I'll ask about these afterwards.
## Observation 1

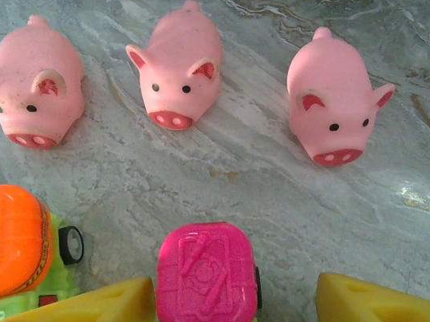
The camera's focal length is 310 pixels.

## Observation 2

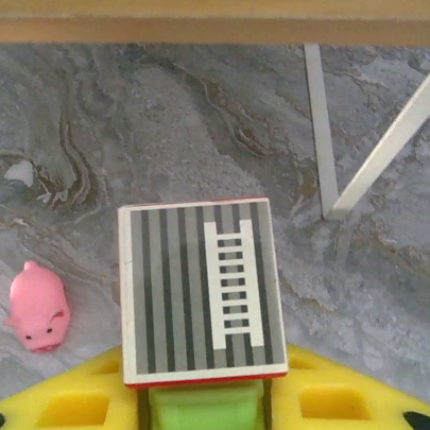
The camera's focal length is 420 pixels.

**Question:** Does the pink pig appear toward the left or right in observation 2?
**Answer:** left

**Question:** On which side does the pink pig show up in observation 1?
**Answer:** right

